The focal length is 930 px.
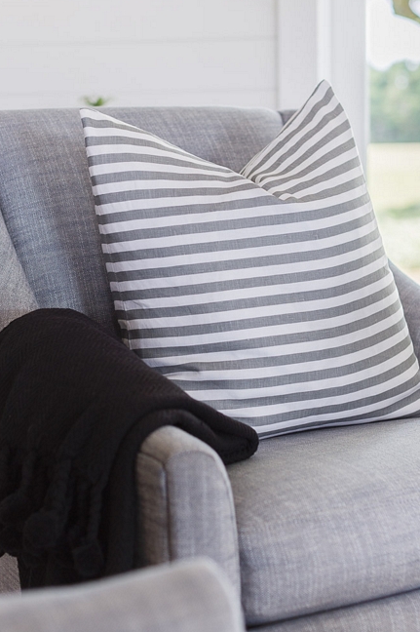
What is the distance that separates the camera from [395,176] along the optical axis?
257 cm

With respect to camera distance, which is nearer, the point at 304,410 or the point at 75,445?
the point at 75,445

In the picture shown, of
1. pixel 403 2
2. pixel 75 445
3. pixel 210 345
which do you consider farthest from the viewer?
pixel 403 2

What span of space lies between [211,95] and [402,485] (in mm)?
1712

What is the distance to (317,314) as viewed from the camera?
1.23 m

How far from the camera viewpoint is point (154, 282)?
121 cm

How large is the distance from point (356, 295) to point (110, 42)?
1.54 meters

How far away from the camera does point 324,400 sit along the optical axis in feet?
4.02

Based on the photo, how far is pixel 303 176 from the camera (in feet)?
4.35

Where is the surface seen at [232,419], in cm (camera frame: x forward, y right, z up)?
(105, 2, -12)

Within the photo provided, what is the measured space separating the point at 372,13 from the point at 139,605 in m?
2.35

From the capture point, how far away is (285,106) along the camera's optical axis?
8.32 ft

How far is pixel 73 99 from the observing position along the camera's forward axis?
2573 millimetres

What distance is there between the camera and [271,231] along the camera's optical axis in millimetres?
1233

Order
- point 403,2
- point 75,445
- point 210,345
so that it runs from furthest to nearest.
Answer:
point 403,2 > point 210,345 > point 75,445

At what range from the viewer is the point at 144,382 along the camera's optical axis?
0.96 meters

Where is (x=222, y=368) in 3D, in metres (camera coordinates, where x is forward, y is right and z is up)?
(1.18, 0.02, -0.06)

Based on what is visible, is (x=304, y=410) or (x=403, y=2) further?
(x=403, y=2)

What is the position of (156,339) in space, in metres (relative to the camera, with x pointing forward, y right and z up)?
(1.21, -0.07, -0.03)

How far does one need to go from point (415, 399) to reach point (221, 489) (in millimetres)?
515

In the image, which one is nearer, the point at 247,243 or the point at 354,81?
the point at 247,243

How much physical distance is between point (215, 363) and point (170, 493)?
34 centimetres

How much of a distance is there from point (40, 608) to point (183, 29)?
224cm
